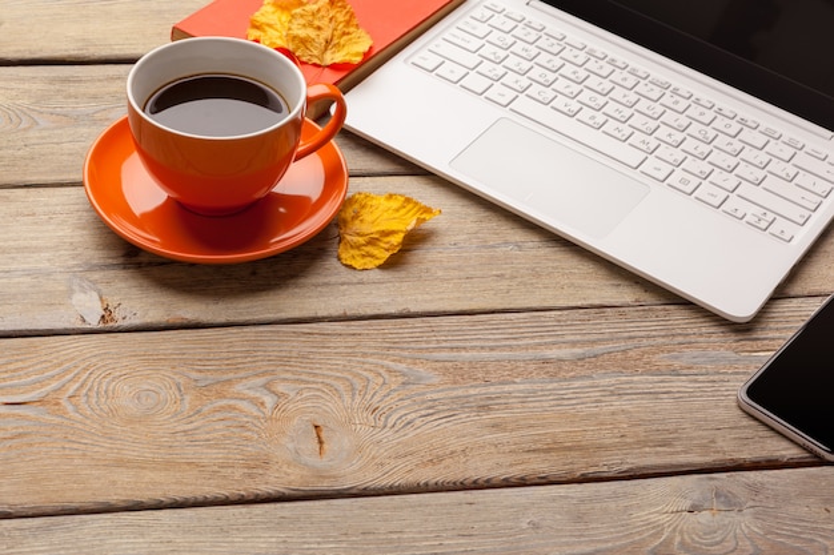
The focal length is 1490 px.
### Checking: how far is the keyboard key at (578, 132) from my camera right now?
35.6 inches

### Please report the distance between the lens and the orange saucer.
32.1 inches

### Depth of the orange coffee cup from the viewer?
30.0 inches

